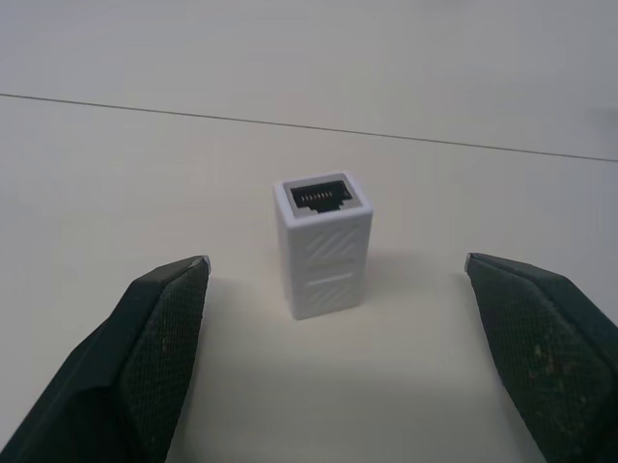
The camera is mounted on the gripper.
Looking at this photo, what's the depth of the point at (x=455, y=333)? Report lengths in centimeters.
9.7
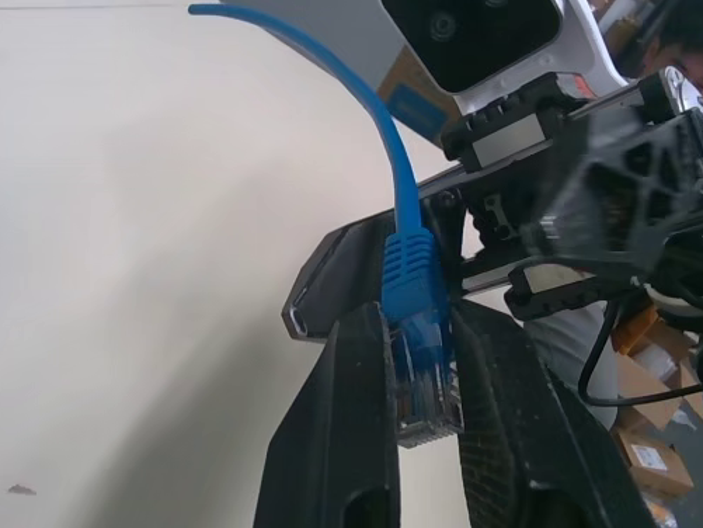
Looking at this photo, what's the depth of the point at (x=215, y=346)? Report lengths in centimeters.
22.8
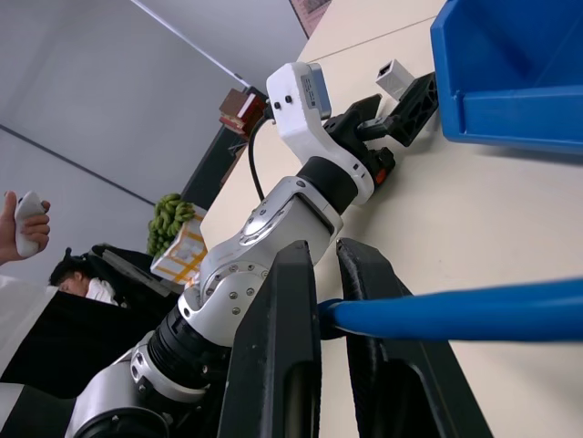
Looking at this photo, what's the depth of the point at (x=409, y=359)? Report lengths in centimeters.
5.9
